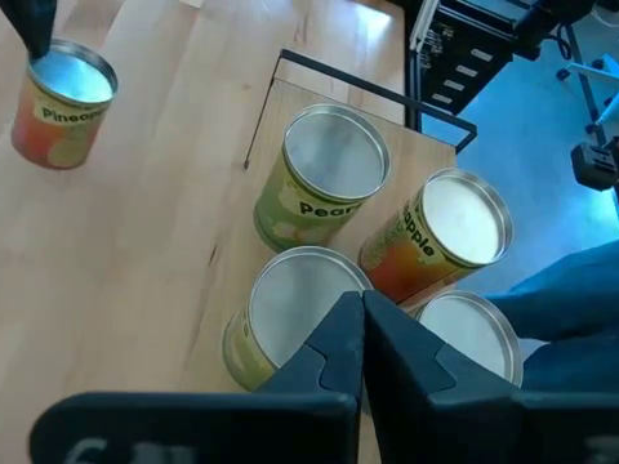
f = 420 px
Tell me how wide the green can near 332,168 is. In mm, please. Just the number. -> 60
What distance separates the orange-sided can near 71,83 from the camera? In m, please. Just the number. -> 0.344
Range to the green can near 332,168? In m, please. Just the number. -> 0.250
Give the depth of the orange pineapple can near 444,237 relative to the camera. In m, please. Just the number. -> 0.248
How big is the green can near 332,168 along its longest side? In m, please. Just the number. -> 0.112
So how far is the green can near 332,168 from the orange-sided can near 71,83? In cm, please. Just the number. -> 24.9
